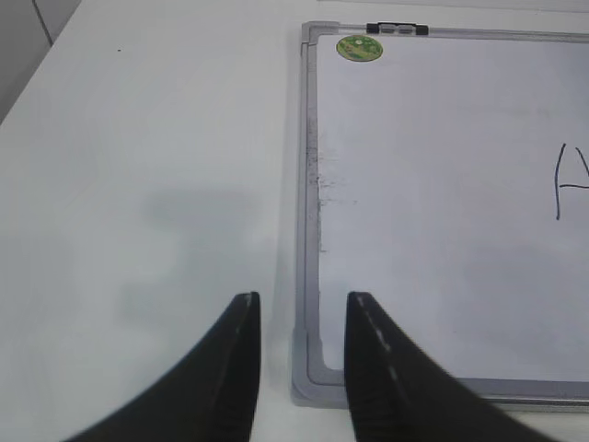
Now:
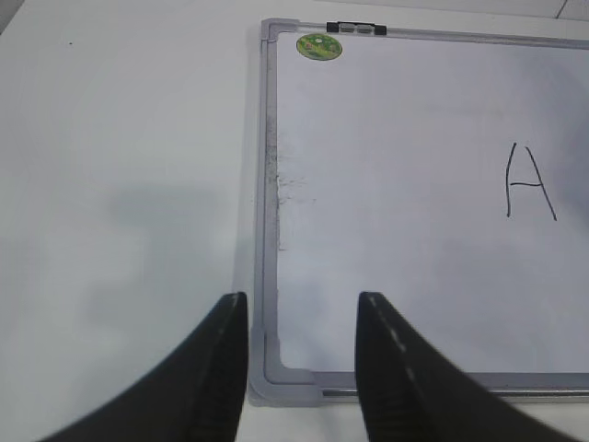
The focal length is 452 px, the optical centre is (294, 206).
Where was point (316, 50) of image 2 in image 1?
[356, 51]
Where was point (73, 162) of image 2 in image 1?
[122, 164]
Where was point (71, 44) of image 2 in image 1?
[120, 51]
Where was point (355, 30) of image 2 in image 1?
[396, 31]
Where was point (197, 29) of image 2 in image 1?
[239, 34]
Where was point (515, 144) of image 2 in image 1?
[565, 145]
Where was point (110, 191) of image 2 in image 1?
[158, 192]
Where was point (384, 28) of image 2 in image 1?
[425, 27]
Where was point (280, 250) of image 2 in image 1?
[321, 251]
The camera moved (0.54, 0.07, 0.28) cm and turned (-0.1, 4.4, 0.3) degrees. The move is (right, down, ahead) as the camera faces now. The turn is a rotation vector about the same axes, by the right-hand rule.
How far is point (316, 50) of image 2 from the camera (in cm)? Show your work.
In image 1: (356, 51)
Lens distortion: small
Without the rotation = (356, 51) rotated by (0.1, -4.4, -0.3) degrees = (320, 51)
Parallax in x = 320 − 316 = 4 px, too small to triangulate
Depth by eye ≈ 52.7 cm
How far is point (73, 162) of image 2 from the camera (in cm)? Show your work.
In image 1: (122, 164)
Lens distortion: small
Without the rotation = (122, 164) rotated by (0.1, -4.4, -0.3) degrees = (81, 163)
Parallax in x = 81 − 73 = 8 px, too small to triangulate
Depth by eye ≈ 40.0 cm
